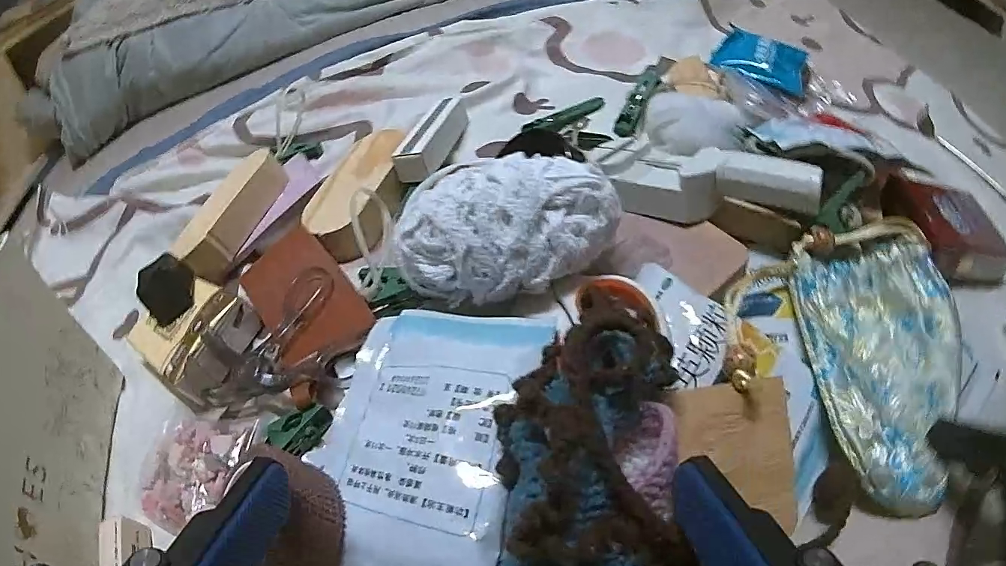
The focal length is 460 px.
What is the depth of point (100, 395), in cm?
18.8
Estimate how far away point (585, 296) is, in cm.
15.3
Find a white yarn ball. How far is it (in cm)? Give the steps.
Position in the image: (487, 231)
Endpoints: (393, 246), (621, 208)
Apparent size = √((621 - 393)² + (246 - 208)²) = 231 px
True size ≈ 7.8 cm
Distance = focal length · true size / apparent size = 460 · 7.8 / 231 = 15.5 cm
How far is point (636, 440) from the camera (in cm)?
10.7
